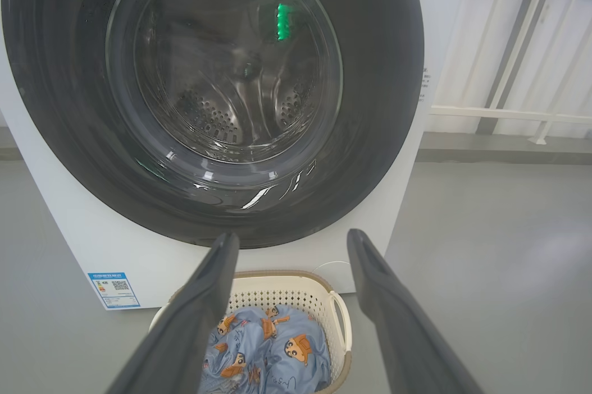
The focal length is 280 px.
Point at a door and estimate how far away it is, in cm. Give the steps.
Pixel: (384, 105)
Edges: (32, 120), (411, 120)
Span in the image = 411 − 32 = 379 px
Real span ≈ 48.9 cm
Depth = focal length × real span / span in the image = 280 × 48.9 / 379 = 36.1 cm
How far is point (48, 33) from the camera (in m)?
0.291
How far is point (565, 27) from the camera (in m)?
1.213
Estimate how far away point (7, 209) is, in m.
0.865
